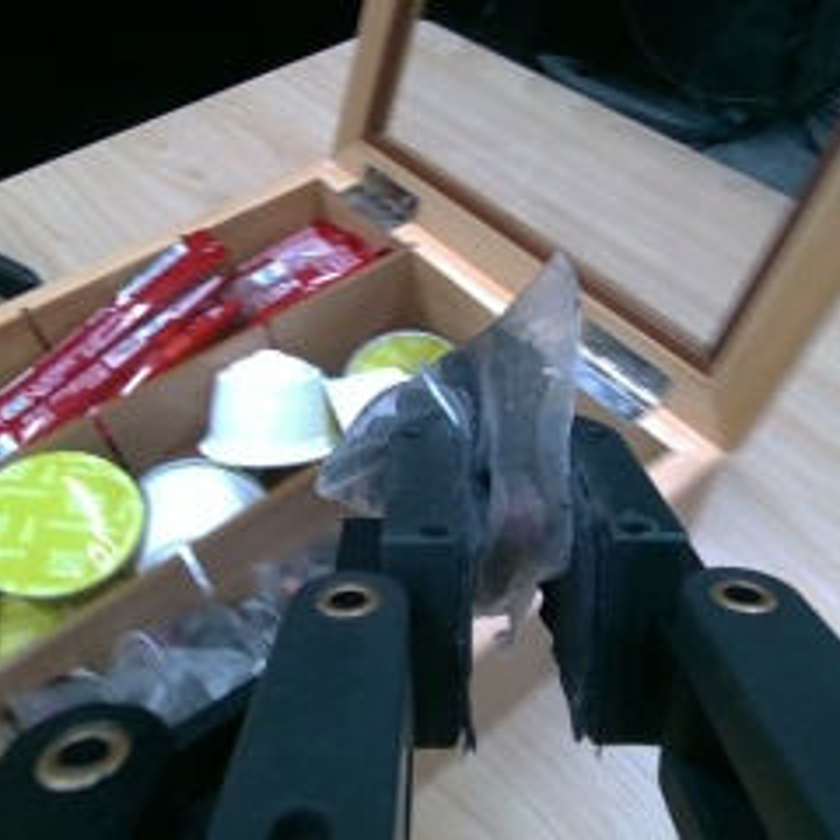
Input: Measuring horizontal pixel position from the image's left edge, is the cup nearer to that edge than the round lime-green capsule lid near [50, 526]?
Output: no
Input: Sweeping across the image from its left edge, which of the round lime-green capsule lid or the cup would the gripper draw level with first?
Output: the round lime-green capsule lid
